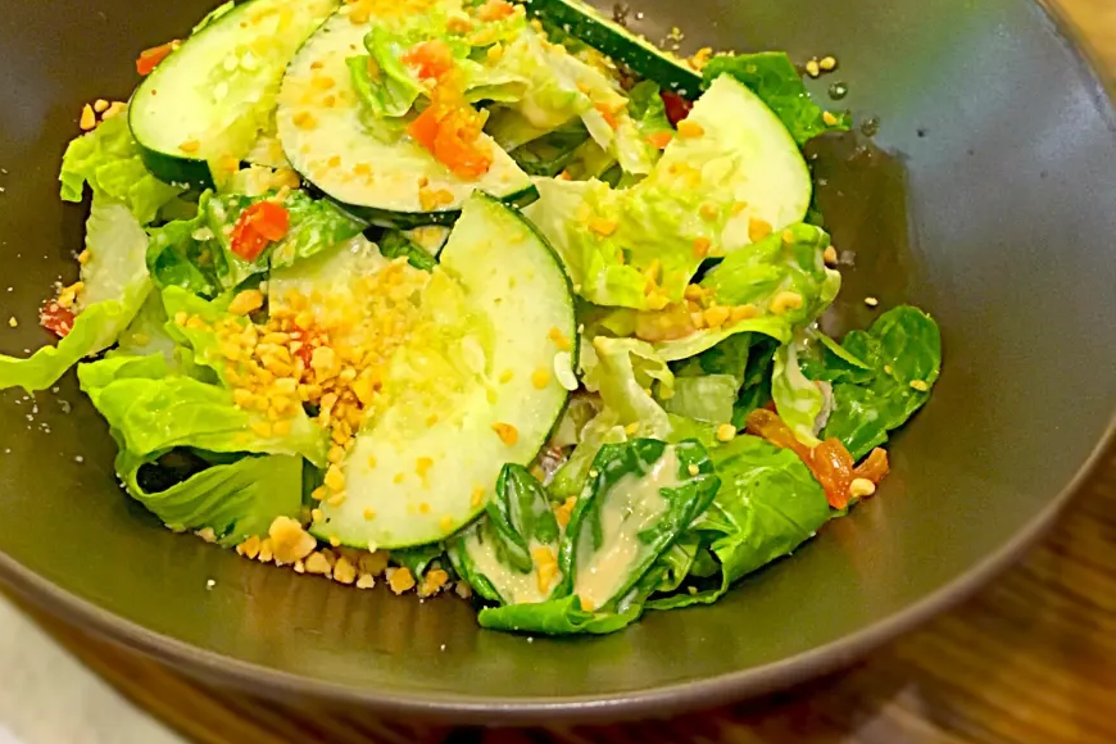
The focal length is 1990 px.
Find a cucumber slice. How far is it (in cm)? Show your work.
Pixel: (462, 388)
Opposite edges: (382, 547), (536, 231)
Size in the image = √((536 - 382)² + (547 - 231)²) = 352 px
True size ≈ 6.1 cm
Distance from the camera = focal length · true size / size in the image = 1990 · 6.1 / 352 = 34.5 cm
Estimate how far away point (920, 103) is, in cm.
39.3
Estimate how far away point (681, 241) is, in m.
0.373
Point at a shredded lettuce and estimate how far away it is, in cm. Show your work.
Pixel: (98, 311)
Opposite edges: (18, 388), (141, 231)
Size in the image = √((141 - 18)² + (388 - 231)²) = 199 px
True size ≈ 3.7 cm
Distance from the camera = focal length · true size / size in the image = 1990 · 3.7 / 199 = 37.0 cm
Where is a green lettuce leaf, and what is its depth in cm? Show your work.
Pixel: (182, 412)
Opposite edges: (80, 381), (326, 450)
Size in the image = √((326 - 80)² + (450 - 381)²) = 255 px
True size ≈ 4.4 cm
Distance from the camera = focal length · true size / size in the image = 1990 · 4.4 / 255 = 34.3 cm
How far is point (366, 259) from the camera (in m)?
0.372
